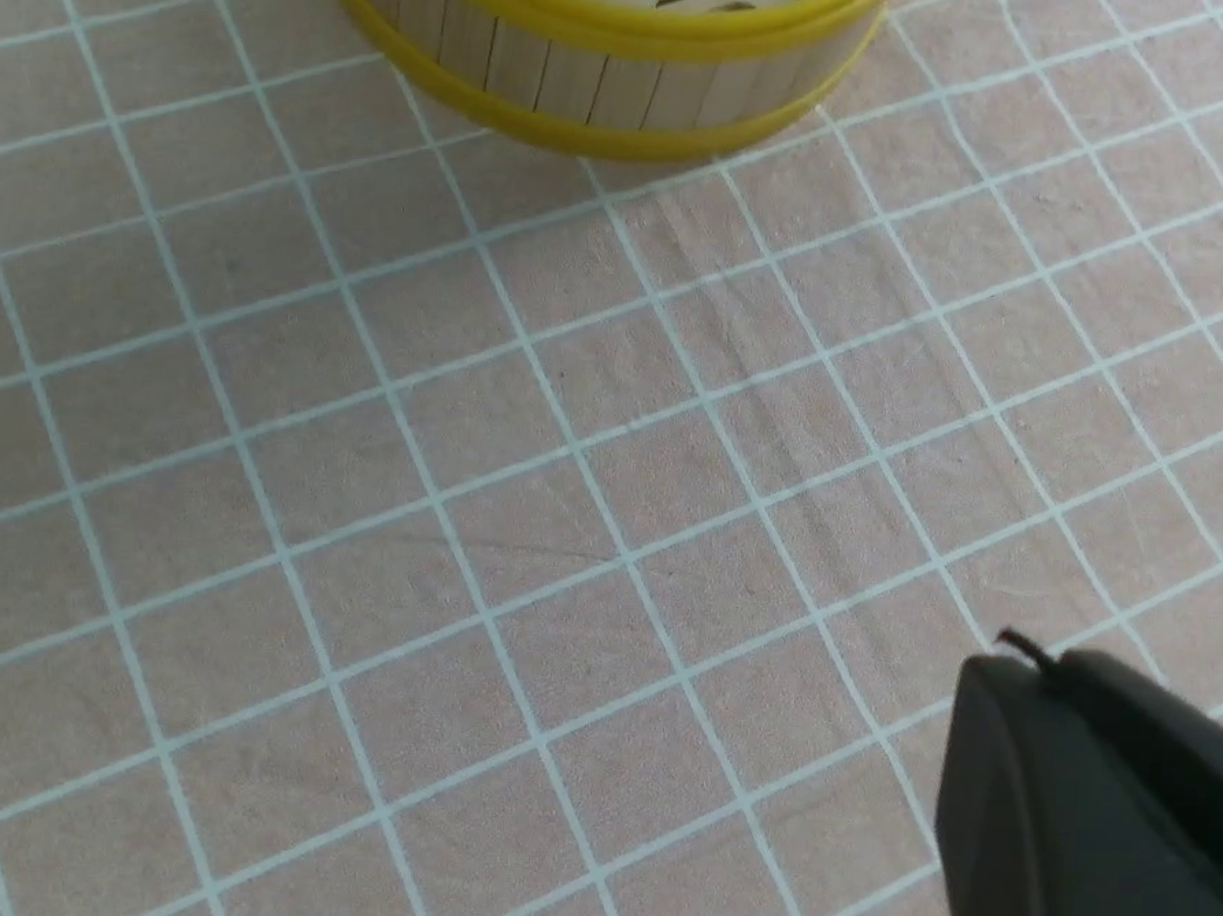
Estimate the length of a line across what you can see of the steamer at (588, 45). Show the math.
True span ≈ 17.3 cm
Opposite edges: (374, 45), (867, 45)
Span in pixels = 867 − 374 = 493 px
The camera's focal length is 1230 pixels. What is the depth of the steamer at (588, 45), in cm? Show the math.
Depth = focal length × true span / span in pixels = 1230 × 17.3 / 493 = 43.2 cm
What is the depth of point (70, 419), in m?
0.373
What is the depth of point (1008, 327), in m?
0.463
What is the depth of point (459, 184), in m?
0.432
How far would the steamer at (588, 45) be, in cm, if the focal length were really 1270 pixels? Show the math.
Depth = focal length × true span / span in pixels = 1270 × 17.3 / 493 = 44.6 cm
